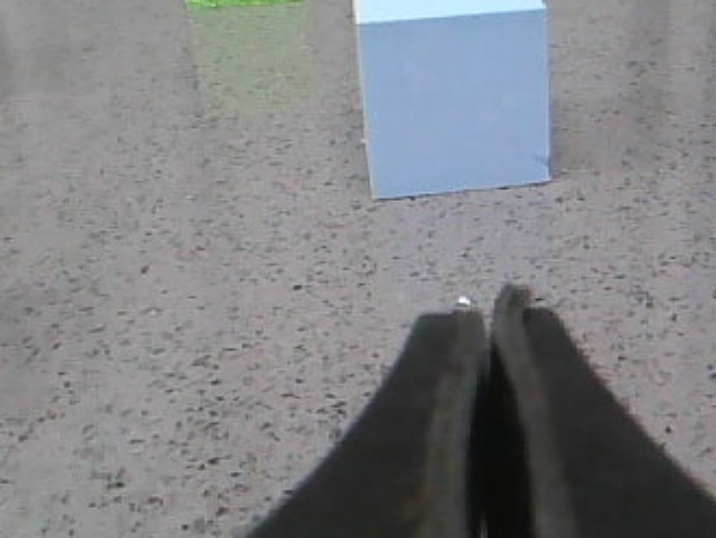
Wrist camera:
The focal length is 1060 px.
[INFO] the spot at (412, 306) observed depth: 29.2 centimetres.
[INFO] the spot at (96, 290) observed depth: 31.8 centimetres.
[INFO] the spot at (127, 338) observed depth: 29.4 centimetres.
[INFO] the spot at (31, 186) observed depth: 38.5 centimetres.
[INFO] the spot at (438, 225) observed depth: 33.0 centimetres.
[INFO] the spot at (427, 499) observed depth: 8.0 centimetres.
